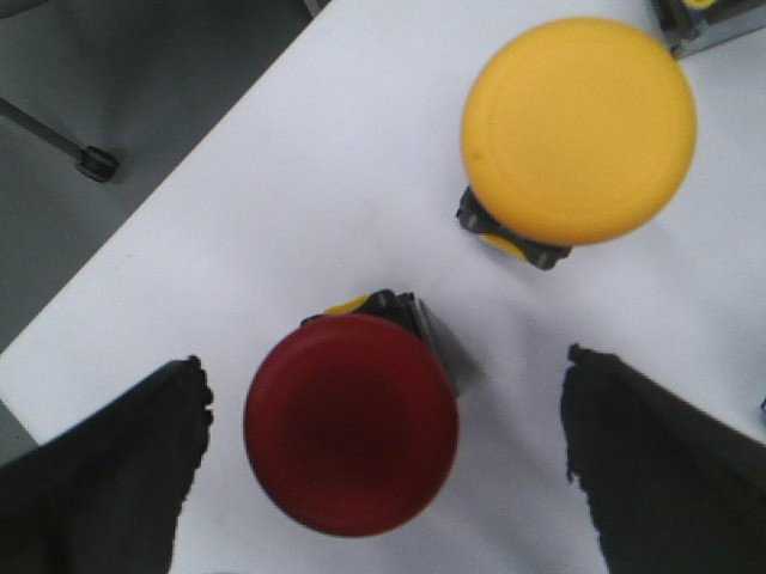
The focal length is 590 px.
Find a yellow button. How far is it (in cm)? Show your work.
Pixel: (581, 120)
Opposite edges: (465, 159), (694, 102)
Span in pixels = √((694 − 465)² + (159 − 102)²) = 236 px
Actual span ≈ 3.8 cm
Distance from the camera = focal length × actual span ÷ span in pixels = 590 × 3.8 ÷ 236 = 9.5 cm
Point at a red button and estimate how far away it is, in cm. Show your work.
Pixel: (352, 409)
Opposite edges: (351, 315), (351, 535)
Span in pixels = 535 − 315 = 220 px
Actual span ≈ 3.7 cm
Distance from the camera = focal length × actual span ÷ span in pixels = 590 × 3.7 ÷ 220 = 9.9 cm
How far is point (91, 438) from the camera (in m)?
0.080
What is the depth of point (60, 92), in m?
0.998
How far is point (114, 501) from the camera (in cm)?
8.0
